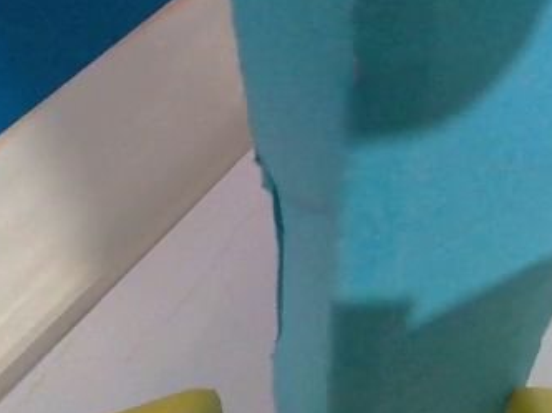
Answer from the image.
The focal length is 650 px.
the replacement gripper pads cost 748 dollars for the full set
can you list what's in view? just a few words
teal piece, pale rail, whitish surface, dark blue area, yellow gripper tips
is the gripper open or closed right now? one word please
open
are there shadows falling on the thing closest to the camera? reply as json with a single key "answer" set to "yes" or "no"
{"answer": "yes"}
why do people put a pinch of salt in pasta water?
it seasons the pasta while it cooks.
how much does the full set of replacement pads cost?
the full set costs 748 dollars.
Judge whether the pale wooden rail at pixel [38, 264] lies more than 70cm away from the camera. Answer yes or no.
no
